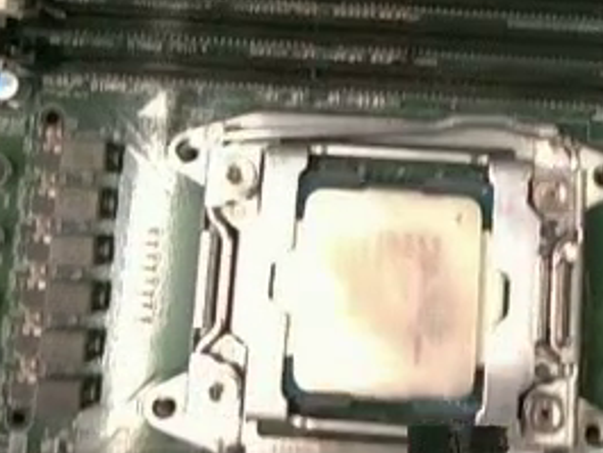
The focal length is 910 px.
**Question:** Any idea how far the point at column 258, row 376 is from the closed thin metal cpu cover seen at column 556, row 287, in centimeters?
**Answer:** 6.6

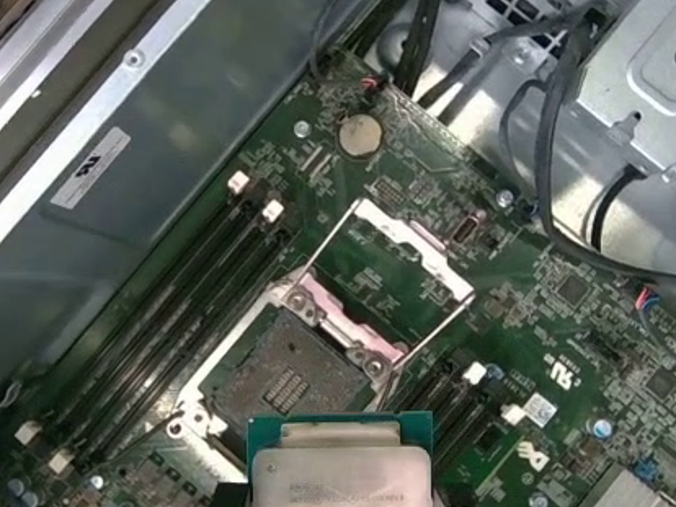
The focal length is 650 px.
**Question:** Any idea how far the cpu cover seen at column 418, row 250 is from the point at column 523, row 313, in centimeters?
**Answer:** 5.7

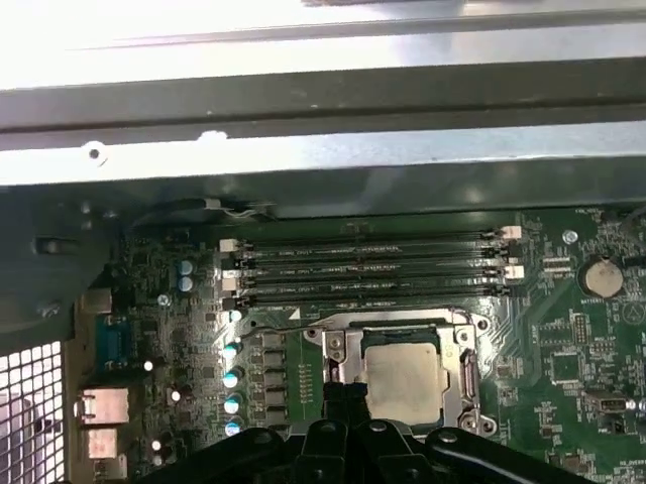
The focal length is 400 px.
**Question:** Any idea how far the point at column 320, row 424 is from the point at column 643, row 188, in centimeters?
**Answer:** 18.2

